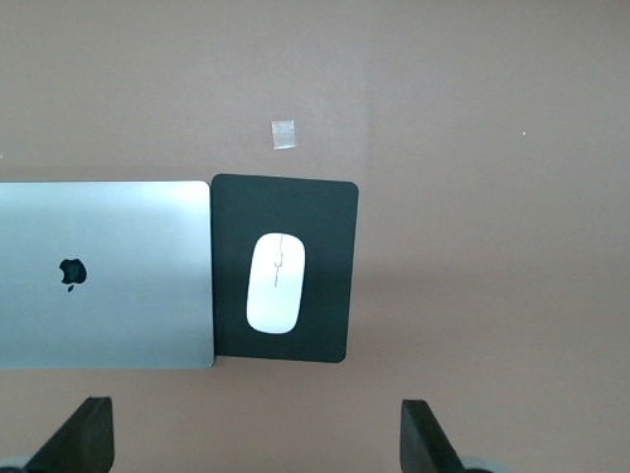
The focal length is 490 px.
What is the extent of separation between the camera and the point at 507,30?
1.737 feet

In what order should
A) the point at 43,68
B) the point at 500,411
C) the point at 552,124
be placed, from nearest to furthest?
1. the point at 43,68
2. the point at 552,124
3. the point at 500,411

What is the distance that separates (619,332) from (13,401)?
2.311ft

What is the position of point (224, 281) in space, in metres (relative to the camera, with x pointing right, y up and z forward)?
(-0.101, -0.051, 0.543)

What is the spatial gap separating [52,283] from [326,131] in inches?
13.55

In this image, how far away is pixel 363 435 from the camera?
57.7cm

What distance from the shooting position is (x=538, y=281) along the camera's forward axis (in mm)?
566

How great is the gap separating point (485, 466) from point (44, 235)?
0.569 metres

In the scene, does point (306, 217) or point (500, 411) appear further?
point (500, 411)

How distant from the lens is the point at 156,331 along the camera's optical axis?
53.5cm

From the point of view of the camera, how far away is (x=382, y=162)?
1.770ft

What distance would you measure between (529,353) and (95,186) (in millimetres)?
523

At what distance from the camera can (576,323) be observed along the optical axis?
57.4 cm

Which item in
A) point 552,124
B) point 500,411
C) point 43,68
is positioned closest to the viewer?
point 43,68

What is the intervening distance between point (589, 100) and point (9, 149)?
2.093 feet

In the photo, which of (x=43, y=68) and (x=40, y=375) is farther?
(x=40, y=375)

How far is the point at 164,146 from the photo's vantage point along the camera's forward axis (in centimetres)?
52.3

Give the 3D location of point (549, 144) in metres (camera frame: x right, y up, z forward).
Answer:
(0.258, 0.101, 0.547)

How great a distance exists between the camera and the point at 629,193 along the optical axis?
55.9 centimetres

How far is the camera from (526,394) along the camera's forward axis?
22.89 inches

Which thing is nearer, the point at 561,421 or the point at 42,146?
the point at 42,146

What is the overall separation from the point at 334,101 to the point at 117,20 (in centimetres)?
24.8

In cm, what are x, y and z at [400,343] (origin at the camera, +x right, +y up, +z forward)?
(9.6, -12.2, 56.6)
